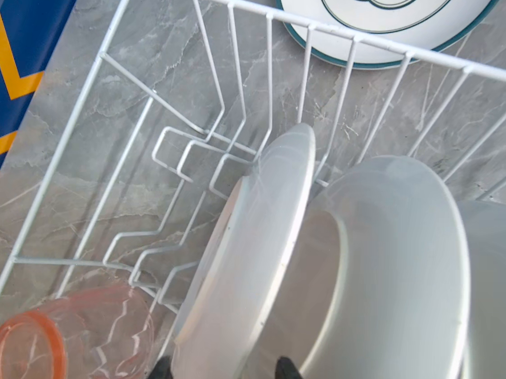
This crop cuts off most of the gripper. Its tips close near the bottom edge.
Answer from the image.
> Is the pink tumbler at (69, 349) within a radius of 30cm around the gripper fingertips?
Yes
